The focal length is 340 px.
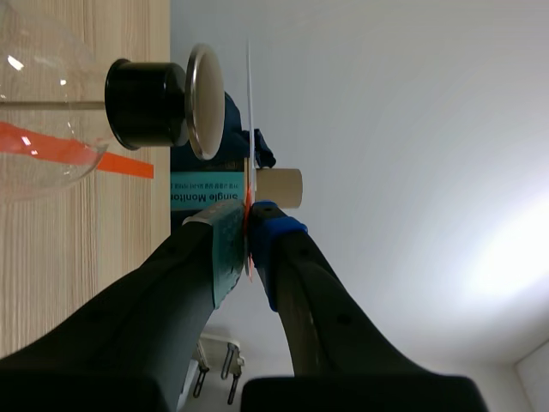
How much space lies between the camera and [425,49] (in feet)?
2.694

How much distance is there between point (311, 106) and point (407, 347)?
5.937ft

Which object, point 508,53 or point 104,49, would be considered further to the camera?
point 508,53

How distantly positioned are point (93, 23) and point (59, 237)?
20.5cm

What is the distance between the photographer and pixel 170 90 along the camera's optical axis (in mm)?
135

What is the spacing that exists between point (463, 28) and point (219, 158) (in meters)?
0.669

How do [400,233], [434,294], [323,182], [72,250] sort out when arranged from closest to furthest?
1. [72,250]
2. [323,182]
3. [400,233]
4. [434,294]

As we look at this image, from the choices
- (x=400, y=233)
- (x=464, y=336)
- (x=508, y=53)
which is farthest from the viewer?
(x=464, y=336)

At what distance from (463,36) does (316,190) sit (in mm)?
613

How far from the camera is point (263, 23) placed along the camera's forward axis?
80.4 cm

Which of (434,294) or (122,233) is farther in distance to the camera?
(434,294)

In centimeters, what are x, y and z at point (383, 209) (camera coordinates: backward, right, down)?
(-122.8, 37.8, 2.2)

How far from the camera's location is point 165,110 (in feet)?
0.442

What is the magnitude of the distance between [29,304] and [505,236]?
149.4 cm

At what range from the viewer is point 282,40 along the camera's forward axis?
0.829 metres

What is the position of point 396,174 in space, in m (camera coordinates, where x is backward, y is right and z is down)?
(-1.107, 0.387, -0.097)

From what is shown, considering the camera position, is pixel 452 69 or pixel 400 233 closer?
pixel 452 69

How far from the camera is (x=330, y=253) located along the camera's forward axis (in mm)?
1441

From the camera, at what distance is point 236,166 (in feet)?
1.937

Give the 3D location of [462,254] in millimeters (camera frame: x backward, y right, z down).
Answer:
(-1390, 764, 211)

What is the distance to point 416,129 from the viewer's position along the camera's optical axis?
3.212ft

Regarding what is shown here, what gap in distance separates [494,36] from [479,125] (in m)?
0.249

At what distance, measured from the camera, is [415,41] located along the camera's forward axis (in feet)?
2.662
